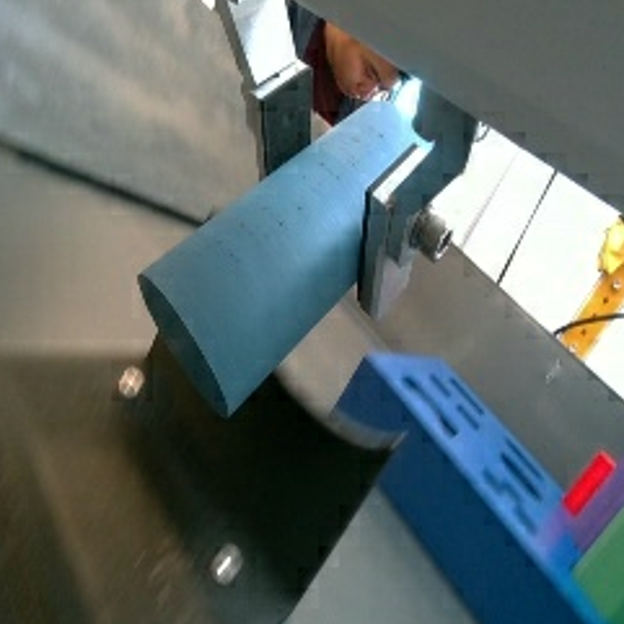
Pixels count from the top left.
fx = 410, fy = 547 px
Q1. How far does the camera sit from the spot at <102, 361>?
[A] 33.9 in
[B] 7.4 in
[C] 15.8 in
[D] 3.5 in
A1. [B] 7.4 in

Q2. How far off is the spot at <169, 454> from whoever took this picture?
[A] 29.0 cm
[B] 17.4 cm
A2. [B] 17.4 cm

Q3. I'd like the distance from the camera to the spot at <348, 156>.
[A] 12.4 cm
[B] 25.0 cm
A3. [A] 12.4 cm

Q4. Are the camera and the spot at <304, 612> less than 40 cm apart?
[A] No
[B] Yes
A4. [B] Yes

